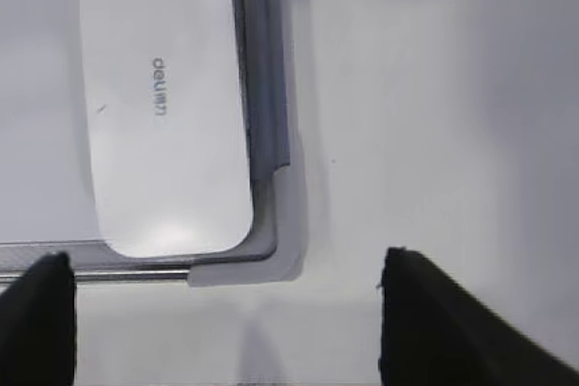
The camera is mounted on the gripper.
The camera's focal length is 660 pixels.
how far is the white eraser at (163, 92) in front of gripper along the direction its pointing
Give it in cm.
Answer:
14.2 cm
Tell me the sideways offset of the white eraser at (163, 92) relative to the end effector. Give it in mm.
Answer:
left 21 mm
